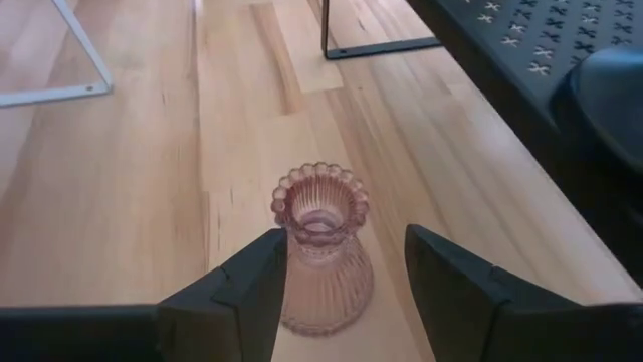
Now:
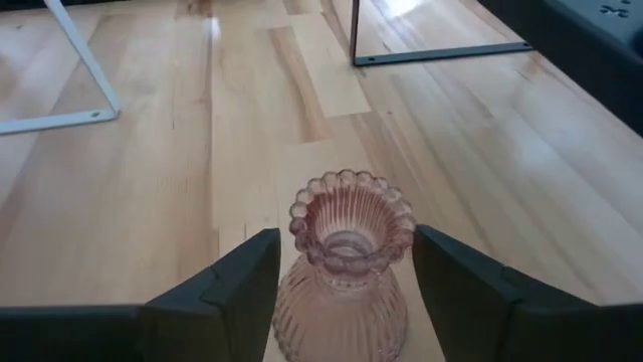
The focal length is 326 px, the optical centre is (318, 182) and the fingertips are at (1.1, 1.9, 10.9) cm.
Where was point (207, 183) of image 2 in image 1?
[197, 152]
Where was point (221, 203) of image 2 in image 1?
[210, 170]
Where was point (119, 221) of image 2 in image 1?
[119, 187]
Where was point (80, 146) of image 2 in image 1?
[77, 118]
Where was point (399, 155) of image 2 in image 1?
[366, 127]
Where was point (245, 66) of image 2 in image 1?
[229, 43]
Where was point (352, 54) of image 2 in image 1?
[323, 48]
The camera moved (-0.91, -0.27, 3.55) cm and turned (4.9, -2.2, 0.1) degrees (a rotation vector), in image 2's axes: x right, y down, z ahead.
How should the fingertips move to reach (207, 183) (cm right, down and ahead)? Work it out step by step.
Match in image 1: (197, 152)
Lens distortion: small
Corrected for the turn = (197, 152) rotated by (-4.9, 2.2, -0.1) degrees = (211, 180)
Shift in x = 211 - 207 = 4 px, too small to triangulate
Depth by eye ≈ 22.6 cm
Right of the camera = (x - centre x) · depth / focal length = (207 - 318) · 22.6 / 326 = -7.7 cm
Down from the camera = (y - centre y) · depth / focal length = (183 - 182) · 22.6 / 326 = 0.1 cm
From the fingertips = (right, down, depth) - fingertips = (-7.7, 0.1, 22.6) - (1.1, 1.9, 10.9) = (-8.8, -1.8, 11.7) cm
Between the fingers? no
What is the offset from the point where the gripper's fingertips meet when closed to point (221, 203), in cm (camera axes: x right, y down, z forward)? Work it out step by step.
Match in image 1: (210, 170)
Lens distortion: small
Corrected for the turn = (210, 170) rotated by (-4.9, 2.2, -0.1) degrees = (224, 198)
Shift in y = 198 - 203 = -5 px, too small to triangulate
Depth by eye ≈ 21.4 cm
Right of the camera = (x - centre x) · depth / focal length = (221 - 318) · 21.4 / 326 = -6.4 cm
Down from the camera = (y - centre y) · depth / focal length = (203 - 182) · 21.4 / 326 = 1.4 cm
From the fingertips = (right, down, depth) - fingertips = (-6.4, 1.4, 21.4) - (1.1, 1.9, 10.9) = (-7.5, -0.5, 10.5) cm
Between the fingers? no
